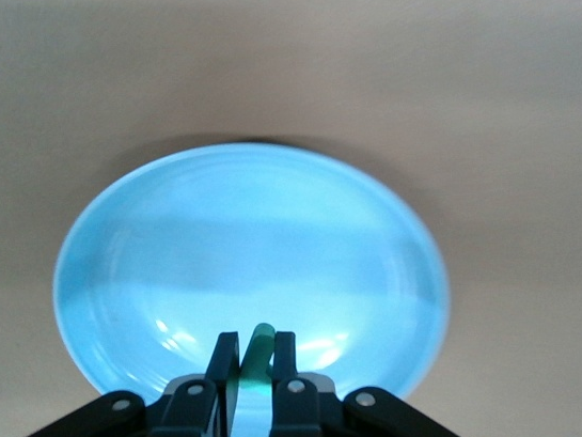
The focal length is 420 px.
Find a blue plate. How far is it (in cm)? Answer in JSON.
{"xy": [226, 237], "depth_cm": 21.3}
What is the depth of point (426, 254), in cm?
20.1
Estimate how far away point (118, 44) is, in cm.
17.6
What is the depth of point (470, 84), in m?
0.185
